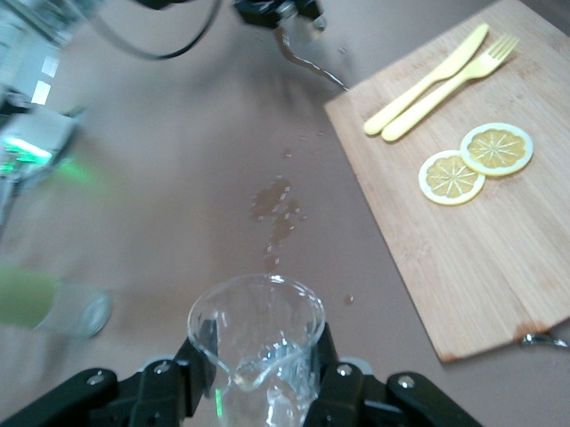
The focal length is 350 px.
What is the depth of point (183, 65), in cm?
72.4
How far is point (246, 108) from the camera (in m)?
0.556
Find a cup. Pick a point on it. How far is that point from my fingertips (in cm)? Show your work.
Where the fingertips would meet: pixel (264, 340), depth ≈ 16.4 cm
Cup: pixel (36, 300), depth ≈ 43.3 cm
Ahead = object depth − fingertip depth = 43.3 − 16.4 = 26.9 cm
Right of the fingertips ≈ -30.7 cm
Down from the fingertips ≈ 4.9 cm
Distance = √(ahead² + right² + down²) = √(26.9² + (-30.7)² + 4.9²) = 41.1 cm
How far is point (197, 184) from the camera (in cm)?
53.6
